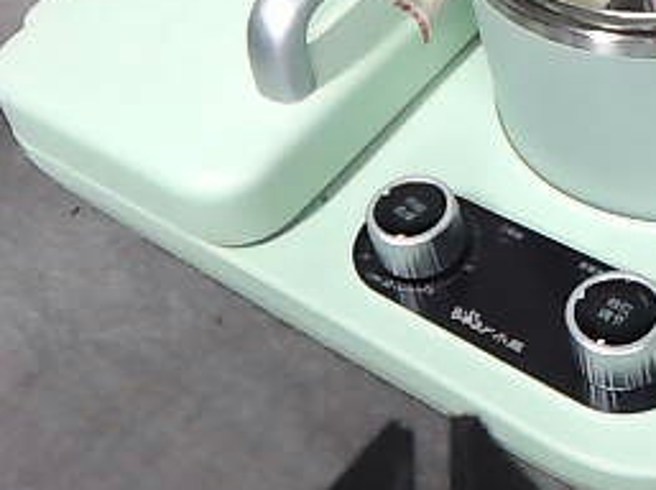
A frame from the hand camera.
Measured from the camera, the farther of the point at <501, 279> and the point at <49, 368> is the point at <49, 368>.
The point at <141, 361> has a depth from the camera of 48.9 centimetres.
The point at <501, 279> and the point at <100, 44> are 20.4 centimetres apart.
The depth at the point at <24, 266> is 54.3 centimetres.
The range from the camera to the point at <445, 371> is 38.2 centimetres.
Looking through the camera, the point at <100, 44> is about 48.8 centimetres away.
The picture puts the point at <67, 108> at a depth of 47.0 centimetres.
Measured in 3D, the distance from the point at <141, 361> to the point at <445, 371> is 15.7 centimetres.
